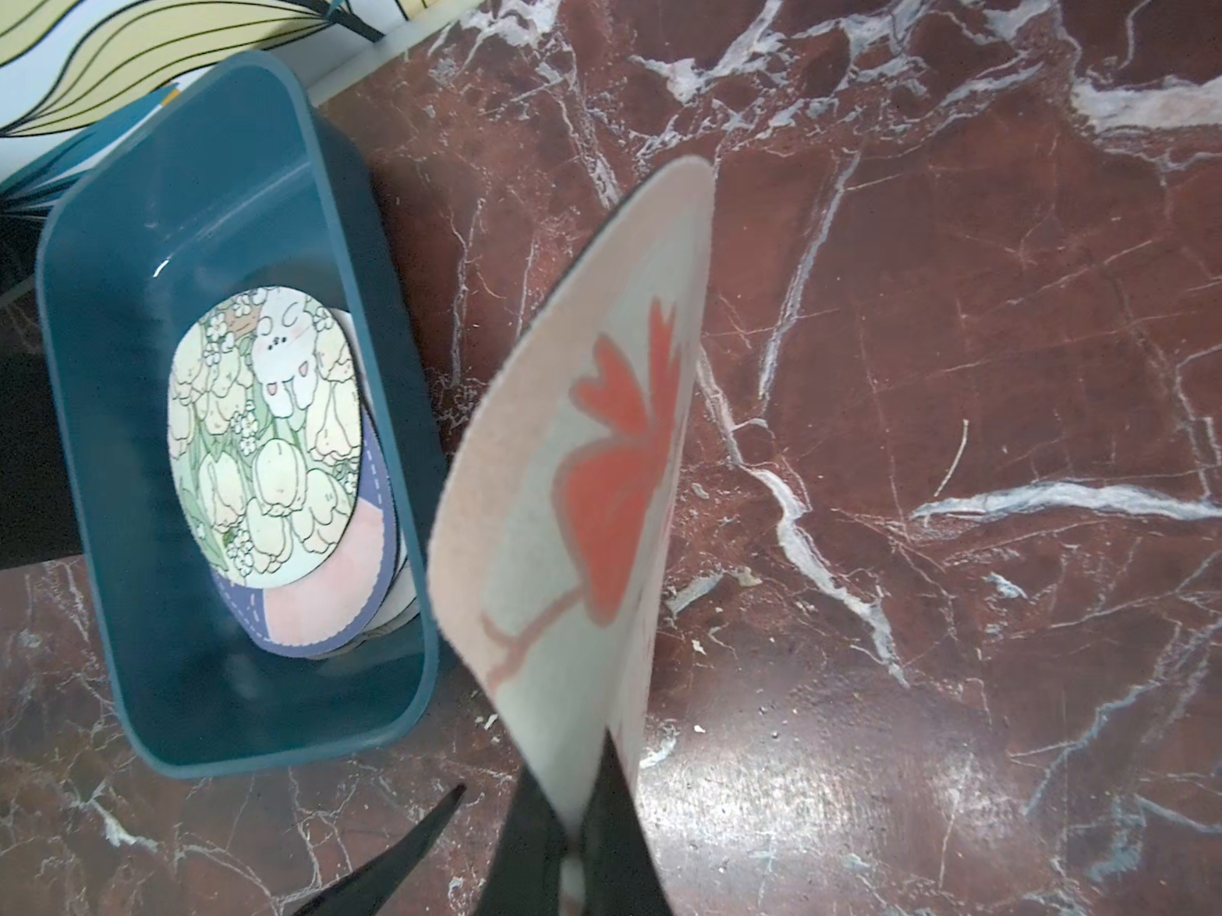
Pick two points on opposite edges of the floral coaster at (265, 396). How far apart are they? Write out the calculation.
True size ≈ 17.8 cm
Opposite edges: (251, 290), (280, 586)
Apparent size = √((280 - 251)² + (586 - 290)²) = 297 px
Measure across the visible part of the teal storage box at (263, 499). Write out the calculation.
True size ≈ 35.2 cm
Opposite edges: (182, 94), (315, 759)
Apparent size = √((315 - 182)² + (759 - 94)²) = 678 px
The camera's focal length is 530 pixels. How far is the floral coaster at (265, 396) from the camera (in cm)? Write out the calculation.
Depth = focal length × true size / apparent size = 530 × 17.8 / 297 = 31.8 cm
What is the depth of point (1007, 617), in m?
0.23
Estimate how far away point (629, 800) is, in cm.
7.6
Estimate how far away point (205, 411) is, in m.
0.35
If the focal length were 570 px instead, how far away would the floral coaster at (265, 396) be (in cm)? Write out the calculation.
Depth = focal length × true size / apparent size = 570 × 17.8 / 297 = 34.2 cm
